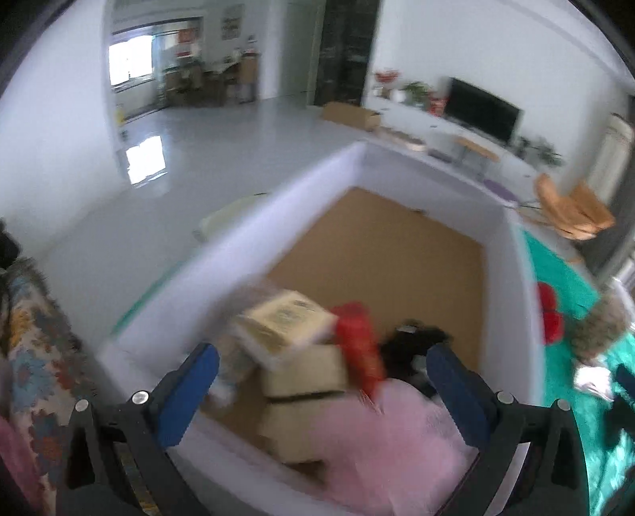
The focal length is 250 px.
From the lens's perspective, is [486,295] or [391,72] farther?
[391,72]

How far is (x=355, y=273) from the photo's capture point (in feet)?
1.015

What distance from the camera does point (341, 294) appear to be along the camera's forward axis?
28.5cm

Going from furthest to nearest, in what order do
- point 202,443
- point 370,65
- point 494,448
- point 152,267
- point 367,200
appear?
point 370,65, point 152,267, point 367,200, point 202,443, point 494,448

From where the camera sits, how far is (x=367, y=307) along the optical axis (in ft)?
0.906

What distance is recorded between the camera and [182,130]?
2.459 metres

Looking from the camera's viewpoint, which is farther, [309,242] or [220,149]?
[220,149]

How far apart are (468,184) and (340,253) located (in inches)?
10.09

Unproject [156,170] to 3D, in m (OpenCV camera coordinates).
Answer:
(-1.397, -0.782, 1.721)

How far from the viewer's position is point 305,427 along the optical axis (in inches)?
5.82

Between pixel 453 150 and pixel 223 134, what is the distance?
2.497 metres

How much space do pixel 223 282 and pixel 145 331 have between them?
0.096 metres

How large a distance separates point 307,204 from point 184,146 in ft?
8.156

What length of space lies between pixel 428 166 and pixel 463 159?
98.29 inches

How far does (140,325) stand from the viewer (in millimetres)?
157

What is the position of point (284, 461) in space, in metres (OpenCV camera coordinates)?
(-0.025, 0.146, 0.131)

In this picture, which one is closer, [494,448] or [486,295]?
[494,448]

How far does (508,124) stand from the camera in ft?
5.814

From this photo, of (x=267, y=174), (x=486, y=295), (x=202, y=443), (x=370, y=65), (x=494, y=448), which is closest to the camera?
(x=494, y=448)

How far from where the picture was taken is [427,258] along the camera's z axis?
34.6 cm

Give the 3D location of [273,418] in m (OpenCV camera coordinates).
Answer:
(-0.034, 0.119, 0.154)

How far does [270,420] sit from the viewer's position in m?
0.153

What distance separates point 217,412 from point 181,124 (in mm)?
3618
